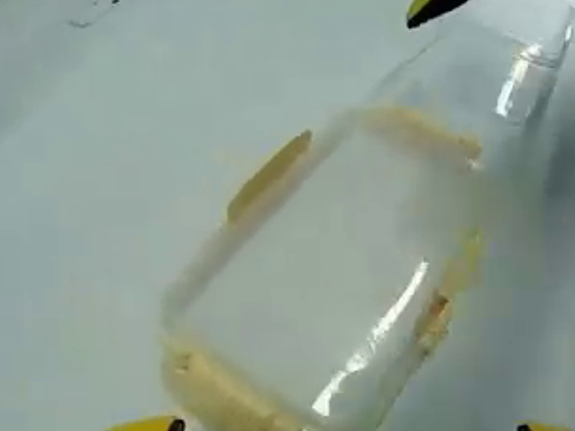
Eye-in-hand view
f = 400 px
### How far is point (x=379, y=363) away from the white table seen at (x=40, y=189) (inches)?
9.4

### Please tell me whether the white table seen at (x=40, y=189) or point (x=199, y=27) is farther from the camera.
point (x=199, y=27)

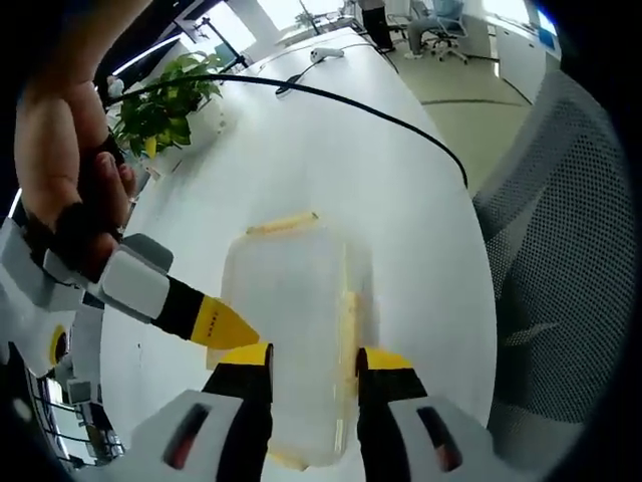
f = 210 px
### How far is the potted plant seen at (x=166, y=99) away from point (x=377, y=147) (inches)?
20.4

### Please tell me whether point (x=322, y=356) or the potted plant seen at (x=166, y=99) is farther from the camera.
potted plant seen at (x=166, y=99)

